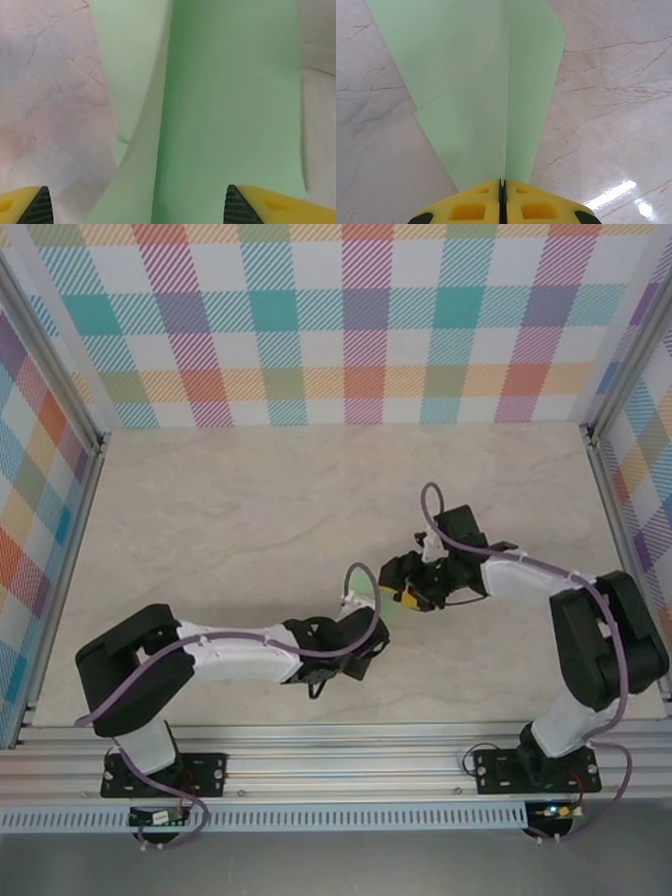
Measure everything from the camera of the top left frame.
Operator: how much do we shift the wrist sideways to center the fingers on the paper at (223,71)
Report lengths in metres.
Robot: 0.031 m right
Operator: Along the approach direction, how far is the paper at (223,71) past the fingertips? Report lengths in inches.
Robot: 2.1 in
